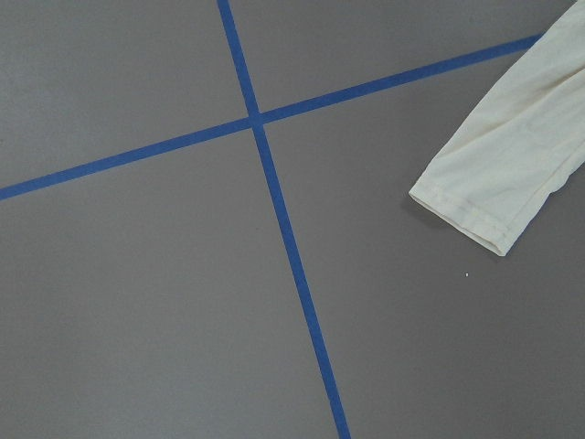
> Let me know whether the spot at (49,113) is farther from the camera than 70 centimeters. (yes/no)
No
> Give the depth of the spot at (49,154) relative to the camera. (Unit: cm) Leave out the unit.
38.6
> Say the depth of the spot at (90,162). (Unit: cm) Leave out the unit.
38.5
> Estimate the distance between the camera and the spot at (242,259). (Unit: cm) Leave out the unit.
38.0
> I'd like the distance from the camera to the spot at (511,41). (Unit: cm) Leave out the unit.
37.3
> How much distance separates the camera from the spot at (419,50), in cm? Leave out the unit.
37.5
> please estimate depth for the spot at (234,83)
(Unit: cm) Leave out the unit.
38.0
